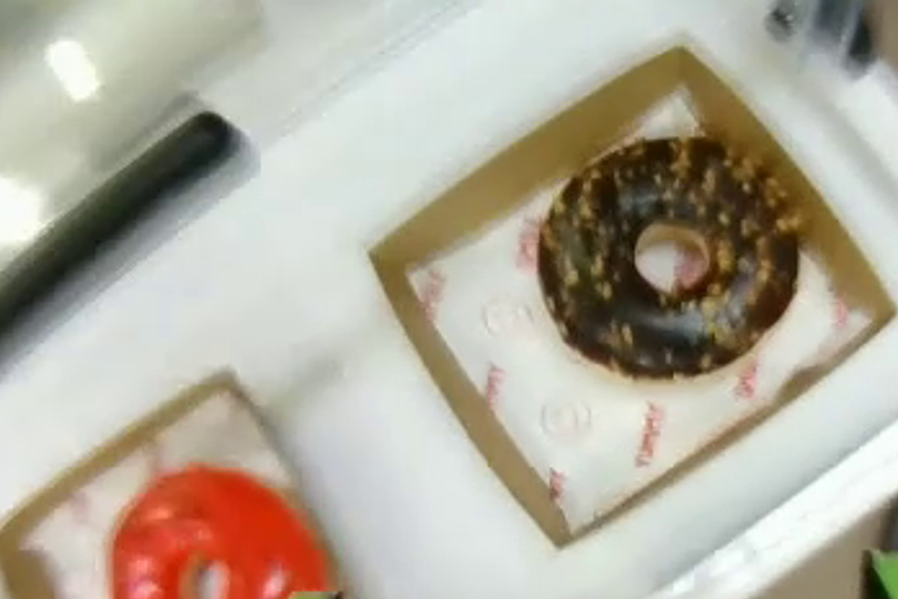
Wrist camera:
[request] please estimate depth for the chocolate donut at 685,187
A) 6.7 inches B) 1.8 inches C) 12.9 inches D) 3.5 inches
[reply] C
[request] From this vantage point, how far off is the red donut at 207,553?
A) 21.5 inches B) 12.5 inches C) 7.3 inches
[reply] B
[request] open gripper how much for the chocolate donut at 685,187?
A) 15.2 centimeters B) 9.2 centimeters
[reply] B
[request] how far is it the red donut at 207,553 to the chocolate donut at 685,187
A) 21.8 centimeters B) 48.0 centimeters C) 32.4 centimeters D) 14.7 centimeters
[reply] A
